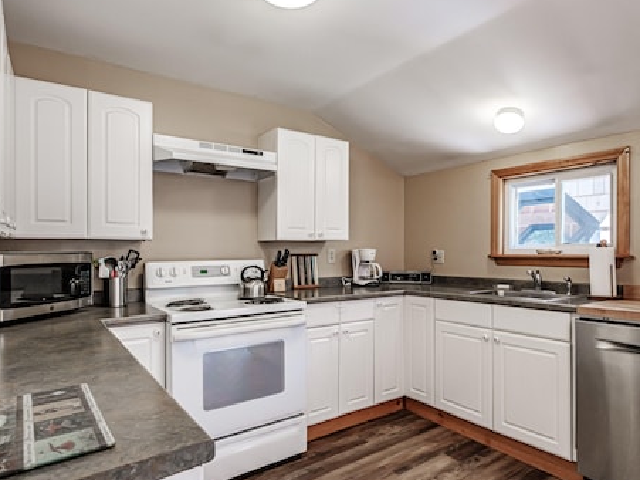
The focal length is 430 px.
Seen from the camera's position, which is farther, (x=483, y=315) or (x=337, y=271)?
(x=337, y=271)

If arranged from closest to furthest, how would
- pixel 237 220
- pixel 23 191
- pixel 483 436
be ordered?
pixel 23 191, pixel 483 436, pixel 237 220

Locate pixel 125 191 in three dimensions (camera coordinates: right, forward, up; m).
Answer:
(-1.06, 2.49, 0.26)

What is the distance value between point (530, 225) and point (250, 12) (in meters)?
2.30

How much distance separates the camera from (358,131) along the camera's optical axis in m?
3.56

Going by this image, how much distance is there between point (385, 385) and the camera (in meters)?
3.06

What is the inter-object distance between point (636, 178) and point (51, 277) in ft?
10.5

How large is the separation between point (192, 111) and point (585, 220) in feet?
8.93

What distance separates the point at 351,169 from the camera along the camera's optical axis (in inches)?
147

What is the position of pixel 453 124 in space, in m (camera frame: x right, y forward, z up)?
(0.95, 3.00, 0.81)

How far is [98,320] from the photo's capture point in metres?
2.03

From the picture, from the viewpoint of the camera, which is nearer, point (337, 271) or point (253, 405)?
point (253, 405)

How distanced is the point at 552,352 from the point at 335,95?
7.32 feet

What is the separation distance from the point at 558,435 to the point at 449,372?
772mm

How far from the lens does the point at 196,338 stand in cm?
220

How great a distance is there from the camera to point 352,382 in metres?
2.89

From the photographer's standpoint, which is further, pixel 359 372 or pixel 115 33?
pixel 359 372

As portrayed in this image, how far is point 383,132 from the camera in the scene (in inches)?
135

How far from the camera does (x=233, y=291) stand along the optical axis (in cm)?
304

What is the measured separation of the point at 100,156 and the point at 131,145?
174 millimetres

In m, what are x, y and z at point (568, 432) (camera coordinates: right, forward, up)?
(1.31, 2.12, -1.01)

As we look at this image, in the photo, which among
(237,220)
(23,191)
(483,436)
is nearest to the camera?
(23,191)

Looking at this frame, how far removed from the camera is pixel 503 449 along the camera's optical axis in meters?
2.49
